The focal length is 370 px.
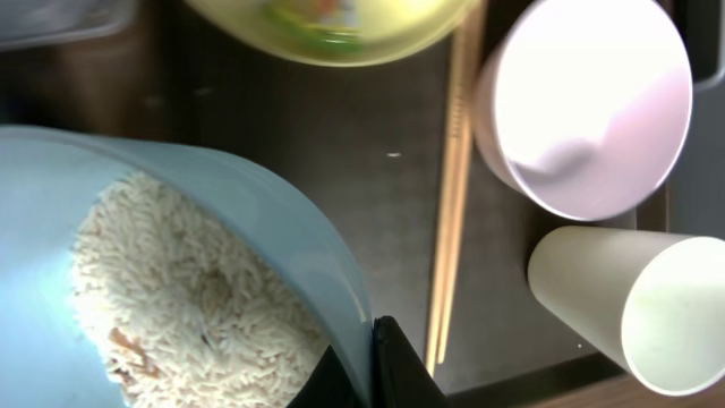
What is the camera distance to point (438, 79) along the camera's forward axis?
21.4 cm

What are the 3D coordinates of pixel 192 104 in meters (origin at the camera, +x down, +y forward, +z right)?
(-0.051, 0.188, -0.089)

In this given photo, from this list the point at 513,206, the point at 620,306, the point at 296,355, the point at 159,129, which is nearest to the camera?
the point at 296,355

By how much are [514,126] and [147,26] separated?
0.685ft

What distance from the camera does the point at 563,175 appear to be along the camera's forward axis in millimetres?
232

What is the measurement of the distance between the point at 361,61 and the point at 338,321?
0.157 meters

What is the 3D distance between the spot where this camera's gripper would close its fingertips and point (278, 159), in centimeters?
12.9

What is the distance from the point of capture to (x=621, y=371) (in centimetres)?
26.4

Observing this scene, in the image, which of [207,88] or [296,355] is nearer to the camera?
[296,355]

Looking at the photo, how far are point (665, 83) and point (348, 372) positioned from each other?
0.235 m

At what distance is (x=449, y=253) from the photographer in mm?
227

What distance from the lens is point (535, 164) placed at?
231 millimetres

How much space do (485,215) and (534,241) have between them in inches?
1.58

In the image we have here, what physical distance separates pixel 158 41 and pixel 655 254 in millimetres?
257

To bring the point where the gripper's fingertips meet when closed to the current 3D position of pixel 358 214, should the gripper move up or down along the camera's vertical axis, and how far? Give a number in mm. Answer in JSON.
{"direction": "up", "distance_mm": 28}

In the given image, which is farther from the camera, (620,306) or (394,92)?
(394,92)

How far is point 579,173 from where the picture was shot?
0.749 feet

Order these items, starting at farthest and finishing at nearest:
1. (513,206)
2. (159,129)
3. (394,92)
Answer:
1. (513,206)
2. (394,92)
3. (159,129)

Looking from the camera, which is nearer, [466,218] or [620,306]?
[620,306]

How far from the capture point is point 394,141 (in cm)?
21.3

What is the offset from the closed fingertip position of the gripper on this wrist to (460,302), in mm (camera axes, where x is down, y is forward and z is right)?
(28, 139, 61)

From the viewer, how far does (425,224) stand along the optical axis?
0.223 m

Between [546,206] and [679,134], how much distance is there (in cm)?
8.8

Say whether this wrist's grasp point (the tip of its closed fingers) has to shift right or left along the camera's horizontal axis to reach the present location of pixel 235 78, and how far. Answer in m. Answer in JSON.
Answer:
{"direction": "left", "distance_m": 0.067}

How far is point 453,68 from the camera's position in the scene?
215 millimetres

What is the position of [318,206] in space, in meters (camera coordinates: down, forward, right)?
(0.001, 0.208, -0.026)

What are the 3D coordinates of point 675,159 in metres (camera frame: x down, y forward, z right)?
(-0.024, 0.196, 0.167)
